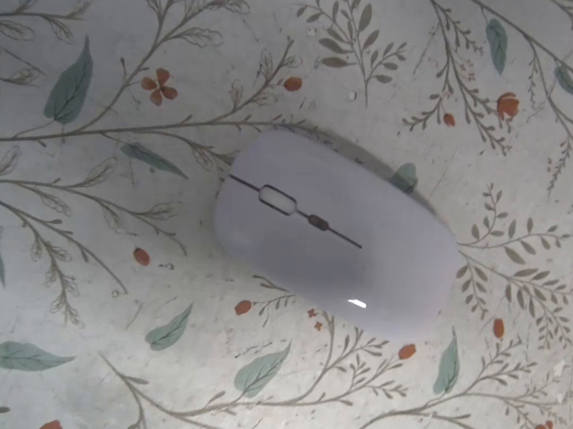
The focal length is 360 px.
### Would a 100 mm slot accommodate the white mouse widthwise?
yep

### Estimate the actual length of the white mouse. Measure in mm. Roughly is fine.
109 mm

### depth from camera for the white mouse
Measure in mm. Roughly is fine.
140 mm

